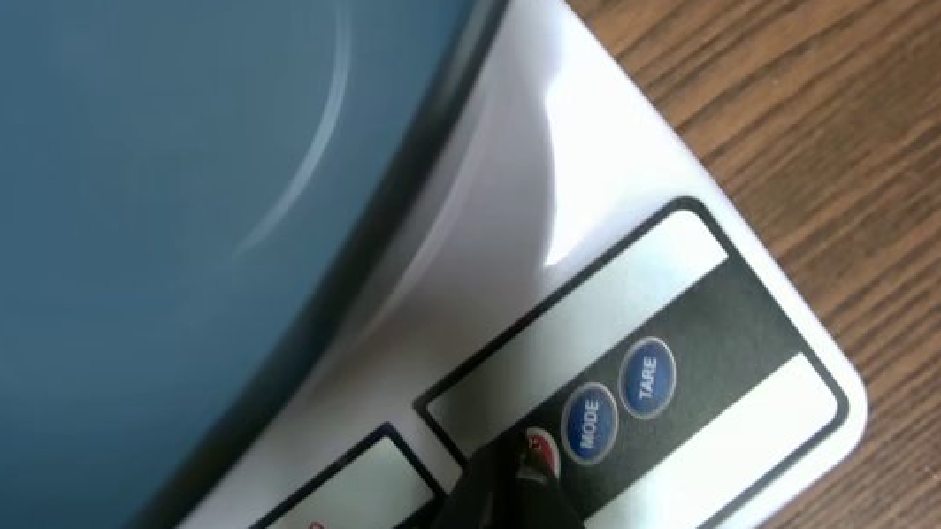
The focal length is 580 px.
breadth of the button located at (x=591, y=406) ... 0.4 inches
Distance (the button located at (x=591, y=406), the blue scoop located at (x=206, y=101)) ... 3.9 inches
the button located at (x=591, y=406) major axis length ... 0.6 inches
